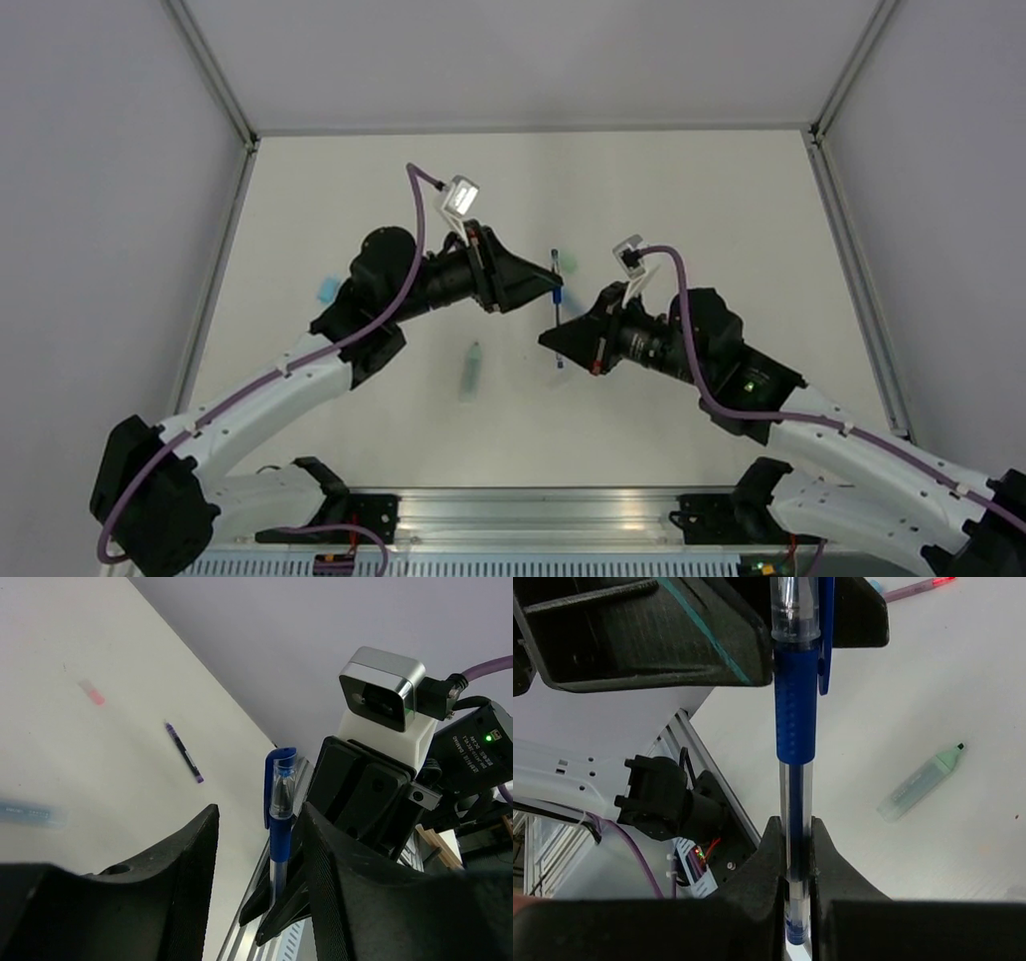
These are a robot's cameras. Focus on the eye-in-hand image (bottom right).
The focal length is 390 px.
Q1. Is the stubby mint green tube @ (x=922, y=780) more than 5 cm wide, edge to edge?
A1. no

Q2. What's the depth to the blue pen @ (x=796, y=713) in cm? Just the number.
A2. 9.3

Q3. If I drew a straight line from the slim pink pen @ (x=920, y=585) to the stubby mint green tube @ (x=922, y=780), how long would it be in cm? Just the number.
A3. 26.1

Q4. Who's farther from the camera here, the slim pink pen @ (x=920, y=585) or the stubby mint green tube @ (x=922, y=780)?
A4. slim pink pen

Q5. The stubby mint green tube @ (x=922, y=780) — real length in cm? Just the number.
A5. 10.4

